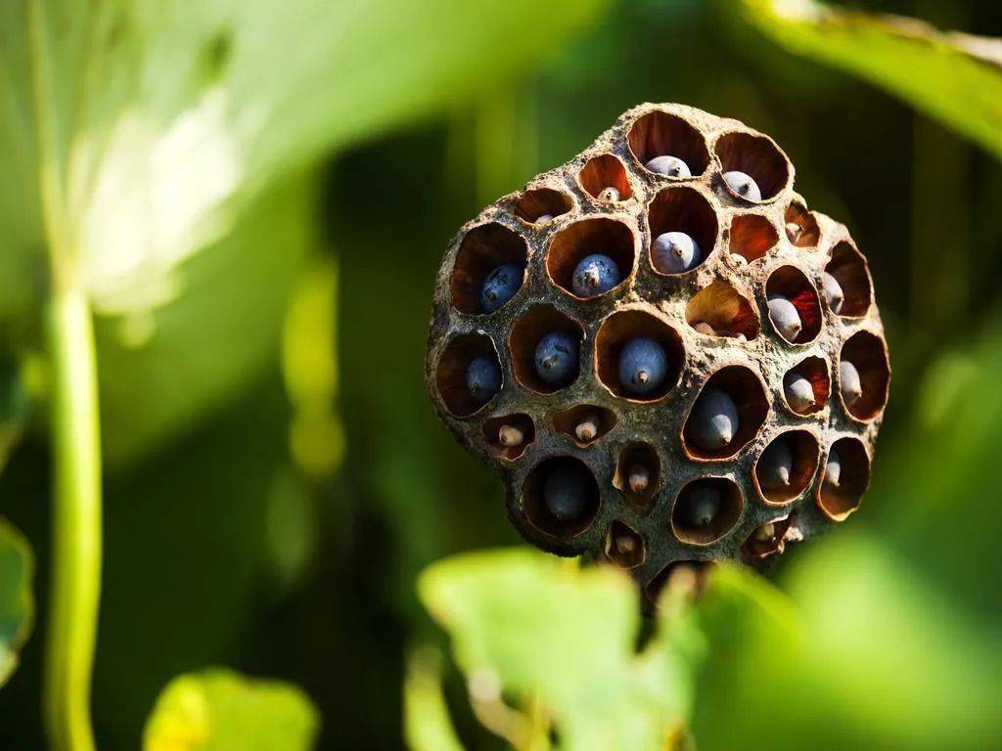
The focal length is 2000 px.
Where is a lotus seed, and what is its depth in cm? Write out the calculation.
Pixel: (713, 419)
Opposite edges: (710, 451), (716, 388)
Size in pixels = √((716 − 710)² + (451 − 388)²) = 63 px
Physical size ≈ 1.3 cm
Distance from the camera = focal length × physical size ÷ size in pixels = 2000 × 1.3 ÷ 63 = 41.3 cm
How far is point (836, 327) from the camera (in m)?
0.43
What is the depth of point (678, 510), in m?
0.42
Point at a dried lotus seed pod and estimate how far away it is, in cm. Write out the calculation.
Pixel: (662, 348)
Opposite edges: (538, 176), (798, 537)
Size in pixels = √((798 − 538)² + (537 − 176)²) = 445 px
Physical size ≈ 9.3 cm
Distance from the camera = focal length × physical size ÷ size in pixels = 2000 × 9.3 ÷ 445 = 41.8 cm
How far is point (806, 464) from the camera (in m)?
0.42
